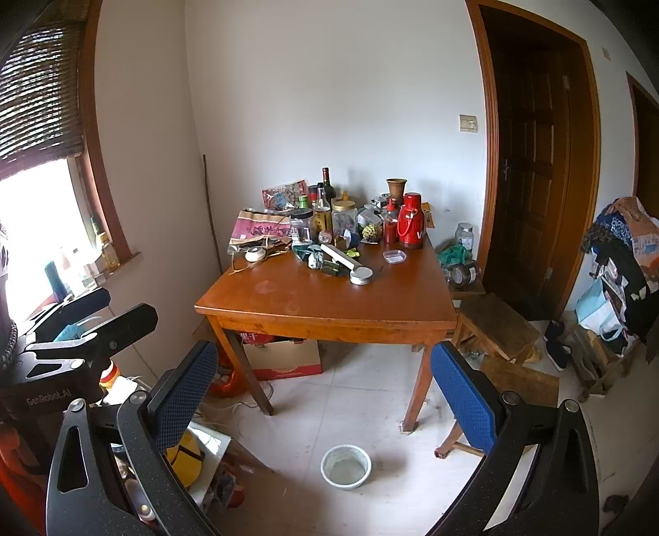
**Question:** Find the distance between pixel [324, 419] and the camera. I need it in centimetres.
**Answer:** Roughly 107.8 cm

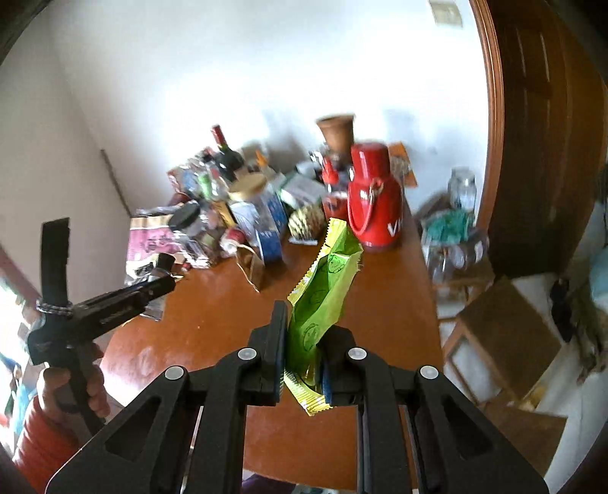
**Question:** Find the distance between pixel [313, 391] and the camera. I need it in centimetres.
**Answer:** Roughly 8.5 cm

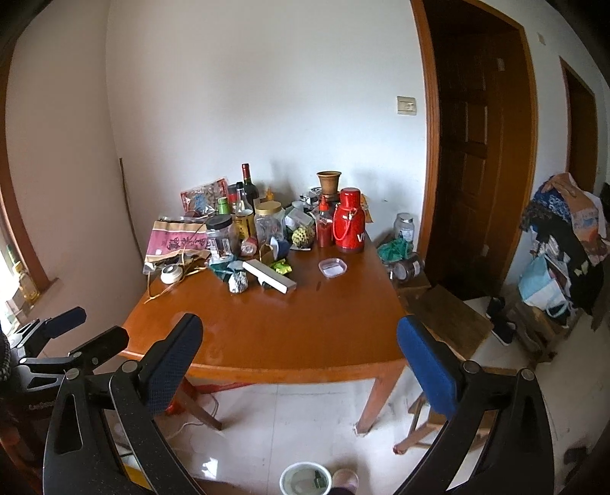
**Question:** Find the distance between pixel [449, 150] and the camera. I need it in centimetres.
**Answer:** Roughly 154.2 cm

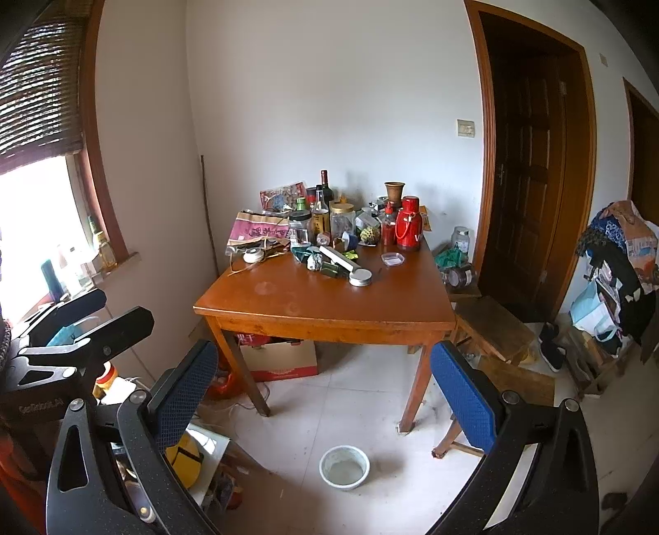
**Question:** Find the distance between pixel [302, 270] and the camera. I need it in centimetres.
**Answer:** Roughly 87.6 cm

